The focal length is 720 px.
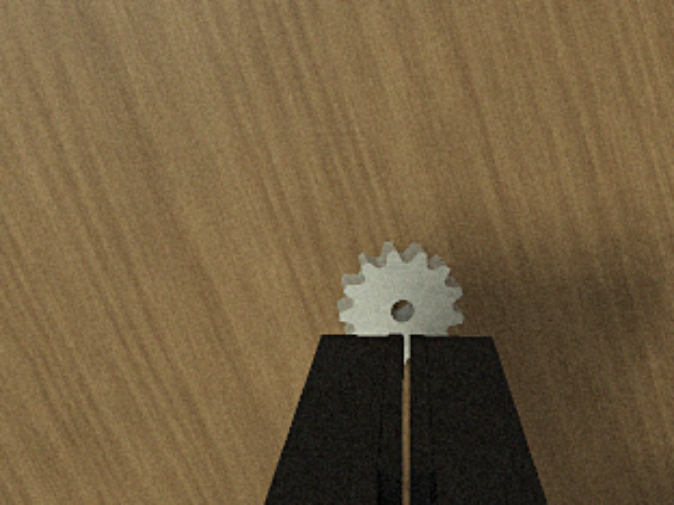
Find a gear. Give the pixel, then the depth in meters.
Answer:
[400, 283], 0.197 meters

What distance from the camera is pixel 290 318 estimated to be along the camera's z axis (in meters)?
0.208

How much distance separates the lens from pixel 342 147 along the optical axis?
195 mm

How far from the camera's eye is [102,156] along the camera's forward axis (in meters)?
0.191

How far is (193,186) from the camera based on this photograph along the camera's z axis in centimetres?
19.5

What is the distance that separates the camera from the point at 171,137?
0.627ft

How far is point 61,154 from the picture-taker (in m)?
0.191

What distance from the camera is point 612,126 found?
19.8 cm

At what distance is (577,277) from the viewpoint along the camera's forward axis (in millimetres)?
211
